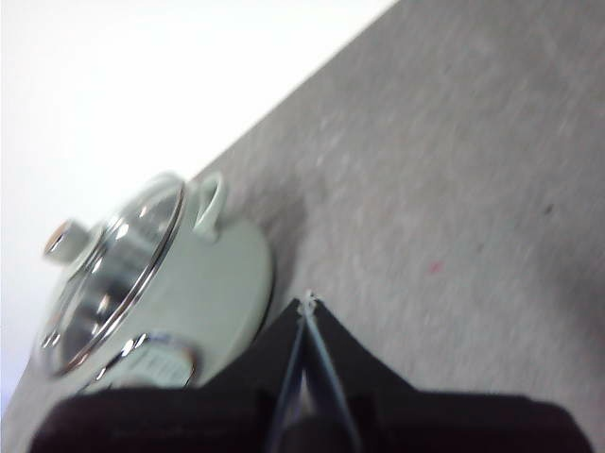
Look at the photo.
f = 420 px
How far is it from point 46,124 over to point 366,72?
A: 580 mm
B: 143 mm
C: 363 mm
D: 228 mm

A

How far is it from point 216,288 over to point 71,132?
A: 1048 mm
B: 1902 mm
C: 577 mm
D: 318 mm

C

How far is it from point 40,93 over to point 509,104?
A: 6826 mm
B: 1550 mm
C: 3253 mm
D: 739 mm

D

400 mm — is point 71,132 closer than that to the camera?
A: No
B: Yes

A

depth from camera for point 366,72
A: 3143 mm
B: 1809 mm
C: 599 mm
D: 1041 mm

C

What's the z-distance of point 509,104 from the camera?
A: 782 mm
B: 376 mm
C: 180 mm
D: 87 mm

B

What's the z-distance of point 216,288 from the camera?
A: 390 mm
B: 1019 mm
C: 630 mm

A

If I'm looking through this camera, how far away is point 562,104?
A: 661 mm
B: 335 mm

B

